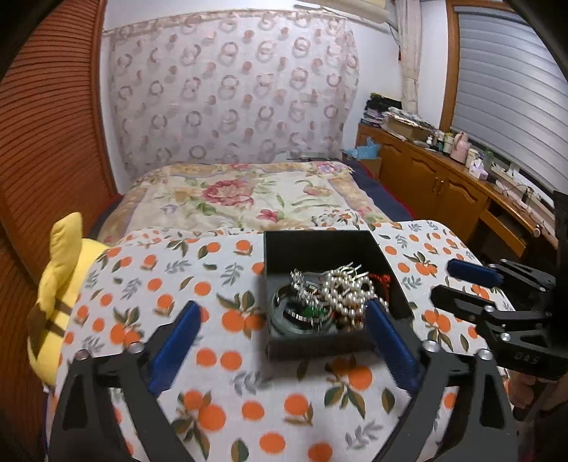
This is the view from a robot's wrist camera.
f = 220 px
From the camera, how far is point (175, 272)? I'd say 25.9 cm.
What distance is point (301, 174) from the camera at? The camera is 125.2 cm from point (301, 174).
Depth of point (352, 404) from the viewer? Approximately 15.0 cm.
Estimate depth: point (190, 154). Depth: 178.0 cm.
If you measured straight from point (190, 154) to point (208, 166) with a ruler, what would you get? They're about 73.2 cm apart.
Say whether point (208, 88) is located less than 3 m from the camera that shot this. yep
